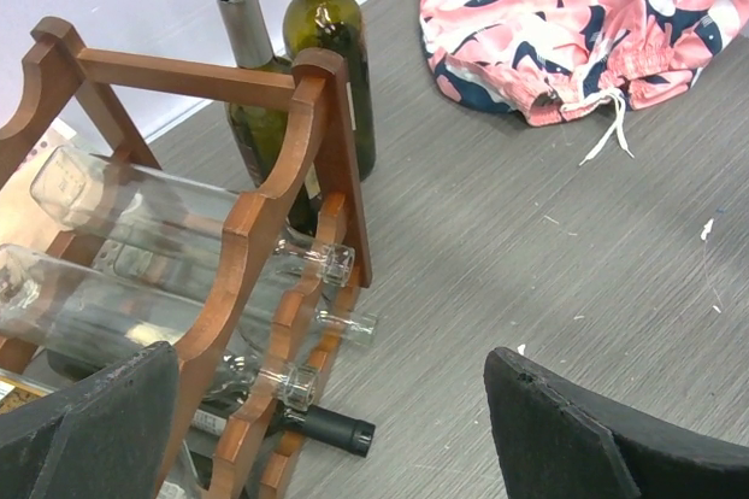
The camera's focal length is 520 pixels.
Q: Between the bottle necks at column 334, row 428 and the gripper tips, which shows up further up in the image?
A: In the image, the gripper tips appear further up.
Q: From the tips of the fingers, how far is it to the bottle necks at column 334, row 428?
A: It measures 11.7 inches.
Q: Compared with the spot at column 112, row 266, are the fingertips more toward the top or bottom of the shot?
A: The fingertips are nearer the bottom of the shot than the spot at column 112, row 266.
